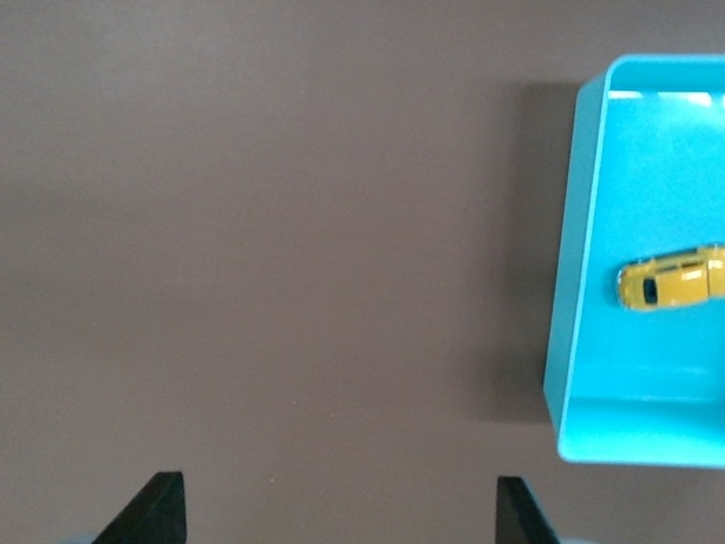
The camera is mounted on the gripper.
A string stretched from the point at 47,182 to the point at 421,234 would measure 36.6 cm.
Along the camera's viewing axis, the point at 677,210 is 47.7 cm out.
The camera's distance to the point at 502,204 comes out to 49.1 cm.
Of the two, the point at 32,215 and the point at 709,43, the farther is the point at 32,215.
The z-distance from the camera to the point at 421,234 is 50.5 cm.
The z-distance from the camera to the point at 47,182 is 52.7 cm.
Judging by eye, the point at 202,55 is 48.4 cm from the camera.
